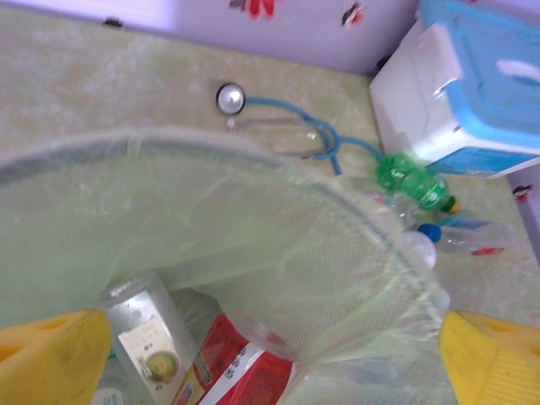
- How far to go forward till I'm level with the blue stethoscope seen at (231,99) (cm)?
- Something like 42.2 cm.
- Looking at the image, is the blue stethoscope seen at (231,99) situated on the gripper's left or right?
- The answer is left.
